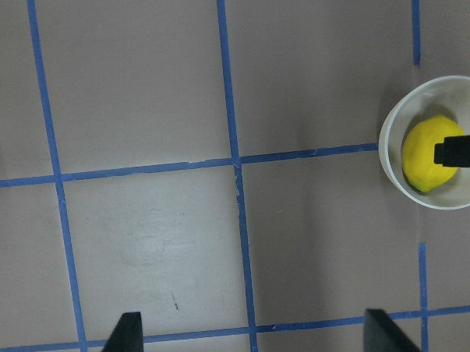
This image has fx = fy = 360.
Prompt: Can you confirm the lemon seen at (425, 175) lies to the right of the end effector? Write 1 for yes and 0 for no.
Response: 1

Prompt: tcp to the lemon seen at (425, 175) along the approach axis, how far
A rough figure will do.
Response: 28 centimeters

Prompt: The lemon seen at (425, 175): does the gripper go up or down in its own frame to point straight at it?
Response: up

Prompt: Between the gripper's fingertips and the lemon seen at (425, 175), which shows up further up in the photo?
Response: the lemon seen at (425, 175)

